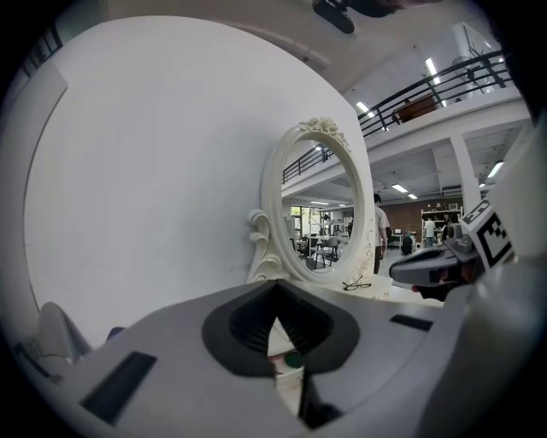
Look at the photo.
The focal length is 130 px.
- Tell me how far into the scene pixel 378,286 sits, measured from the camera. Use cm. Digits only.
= 47.7
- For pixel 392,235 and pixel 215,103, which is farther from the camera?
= pixel 392,235
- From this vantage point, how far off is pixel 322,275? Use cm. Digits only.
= 45.3
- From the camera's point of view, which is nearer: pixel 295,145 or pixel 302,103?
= pixel 295,145
